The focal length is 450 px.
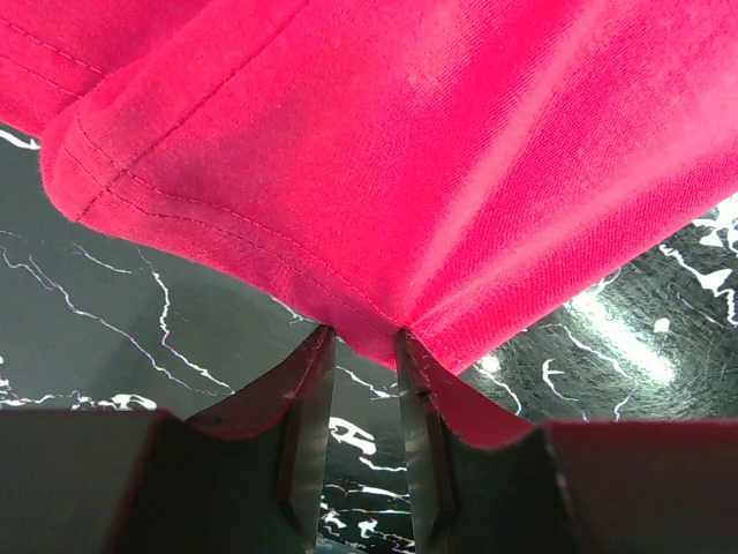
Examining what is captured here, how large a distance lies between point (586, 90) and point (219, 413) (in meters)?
0.10

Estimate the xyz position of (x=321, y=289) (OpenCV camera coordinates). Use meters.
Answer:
(-0.014, 0.002, 0.127)

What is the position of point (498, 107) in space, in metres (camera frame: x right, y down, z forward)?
(0.029, -0.039, 0.102)

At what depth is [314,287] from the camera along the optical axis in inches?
5.04

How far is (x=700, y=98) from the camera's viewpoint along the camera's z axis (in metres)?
0.10

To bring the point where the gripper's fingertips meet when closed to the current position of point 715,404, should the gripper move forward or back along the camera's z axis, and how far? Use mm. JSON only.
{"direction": "forward", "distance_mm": 20}

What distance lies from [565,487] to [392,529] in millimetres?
243

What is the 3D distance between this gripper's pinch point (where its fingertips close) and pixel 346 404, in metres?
0.04

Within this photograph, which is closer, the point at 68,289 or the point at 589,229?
the point at 589,229

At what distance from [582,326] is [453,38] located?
3.89 inches

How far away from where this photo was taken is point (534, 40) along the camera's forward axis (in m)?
0.09

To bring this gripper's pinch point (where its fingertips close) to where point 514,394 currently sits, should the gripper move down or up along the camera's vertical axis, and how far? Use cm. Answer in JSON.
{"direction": "down", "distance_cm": 2.3}

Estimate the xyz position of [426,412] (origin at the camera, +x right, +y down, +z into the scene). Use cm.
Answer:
(1.0, 2.4, 8.1)

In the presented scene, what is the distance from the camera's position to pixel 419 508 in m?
0.09

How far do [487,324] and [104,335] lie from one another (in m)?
0.13

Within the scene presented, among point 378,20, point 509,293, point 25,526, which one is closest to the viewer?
point 25,526

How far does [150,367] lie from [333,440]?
79 mm

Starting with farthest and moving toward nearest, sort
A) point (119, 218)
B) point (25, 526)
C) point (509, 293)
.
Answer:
point (509, 293), point (119, 218), point (25, 526)

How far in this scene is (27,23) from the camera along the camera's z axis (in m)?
0.09

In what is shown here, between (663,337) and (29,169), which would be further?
(663,337)

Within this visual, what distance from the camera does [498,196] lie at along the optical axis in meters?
0.12

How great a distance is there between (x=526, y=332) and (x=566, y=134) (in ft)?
0.22

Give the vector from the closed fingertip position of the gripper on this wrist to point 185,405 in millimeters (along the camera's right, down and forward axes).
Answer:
(-73, 31, 30)

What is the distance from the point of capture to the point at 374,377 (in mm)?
166

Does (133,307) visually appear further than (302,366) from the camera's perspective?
Yes

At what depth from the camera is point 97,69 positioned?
99mm

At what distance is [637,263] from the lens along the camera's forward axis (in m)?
0.13
